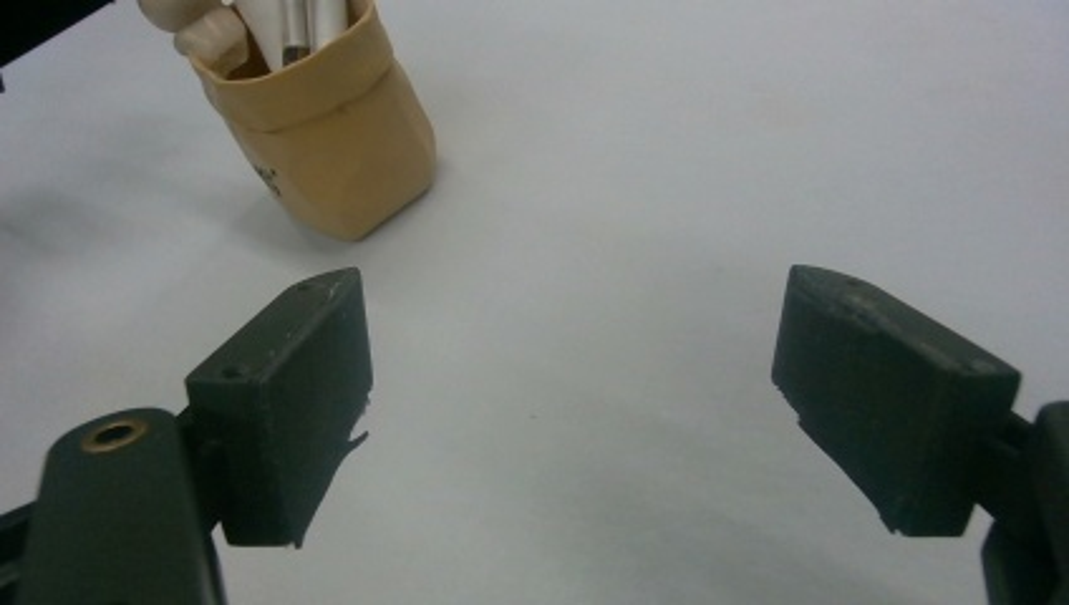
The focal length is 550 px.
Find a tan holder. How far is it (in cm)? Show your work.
Position in the image: (329, 122)
Opposite edges: (251, 160), (408, 86)
Span in the image = √((408 - 251)² + (160 - 86)²) = 174 px
Real span ≈ 6.5 cm
Distance = focal length × real span / span in the image = 550 × 6.5 / 174 = 20.5 cm
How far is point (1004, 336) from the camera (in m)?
0.157
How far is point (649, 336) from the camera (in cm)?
17.9
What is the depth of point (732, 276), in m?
0.187
